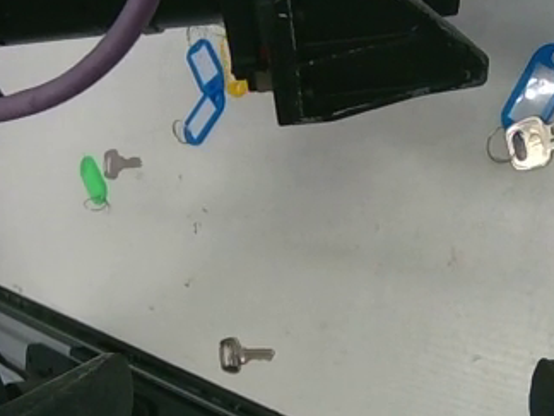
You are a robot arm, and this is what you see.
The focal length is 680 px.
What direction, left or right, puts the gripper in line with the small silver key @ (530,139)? right
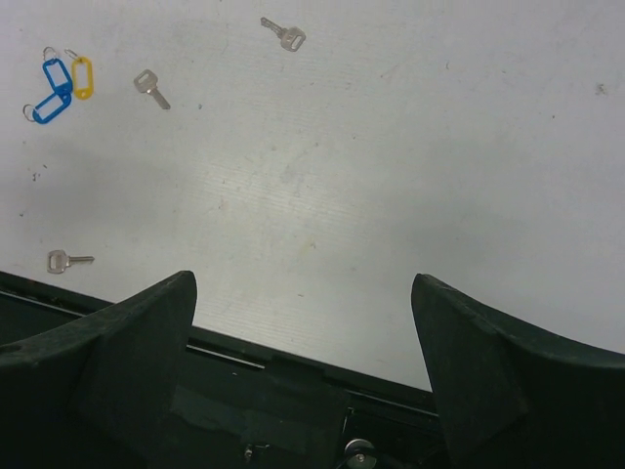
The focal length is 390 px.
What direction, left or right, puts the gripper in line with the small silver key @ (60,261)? left
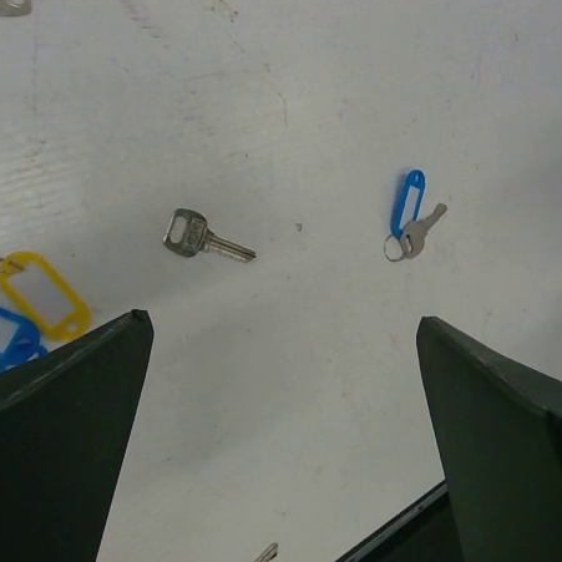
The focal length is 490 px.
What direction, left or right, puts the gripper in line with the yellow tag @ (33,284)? left
